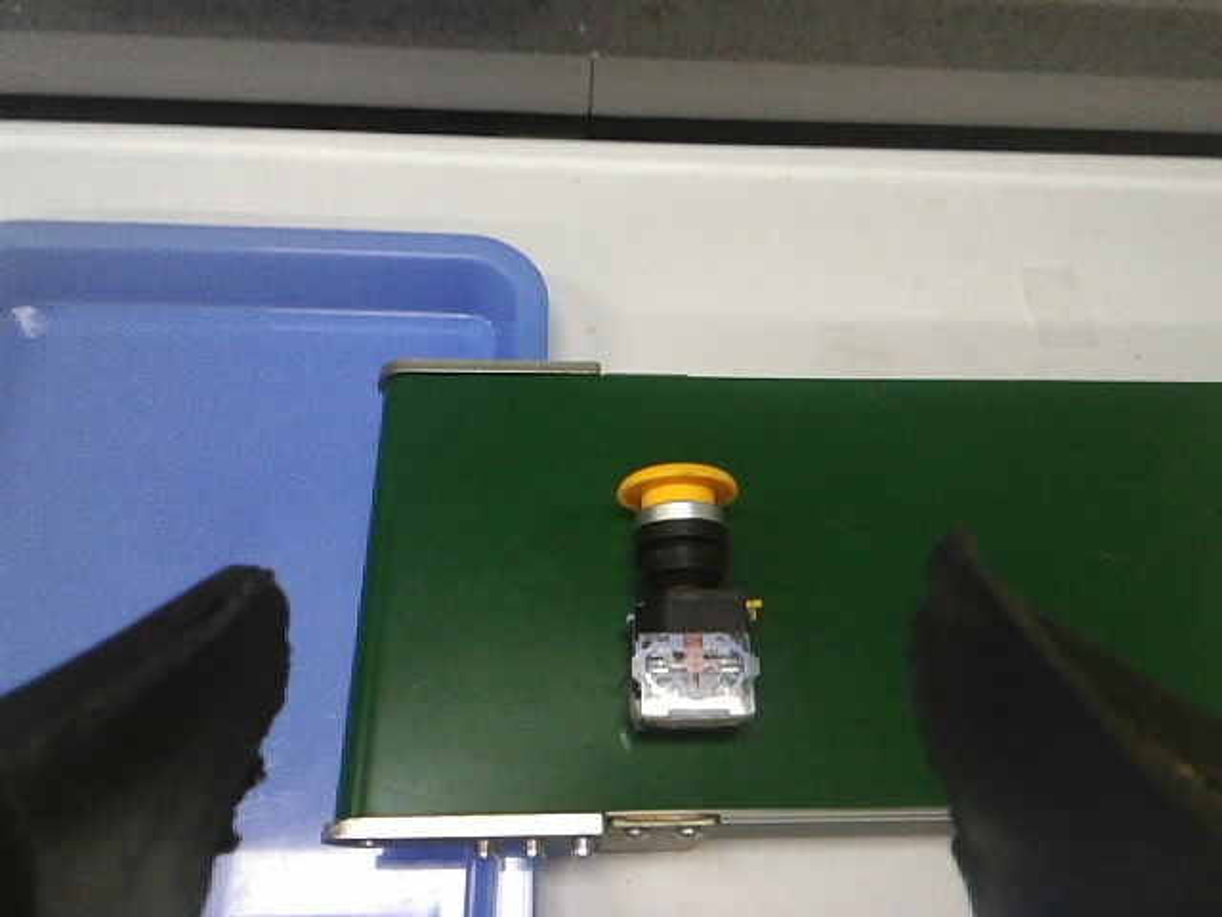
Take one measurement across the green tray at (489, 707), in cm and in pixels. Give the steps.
Real span: about 14.8 cm
Edges: (776, 381), (776, 826)
Span in pixels = 826 - 381 = 445 px
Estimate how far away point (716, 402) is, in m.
0.336
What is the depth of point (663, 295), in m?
0.440
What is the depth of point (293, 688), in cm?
34.3
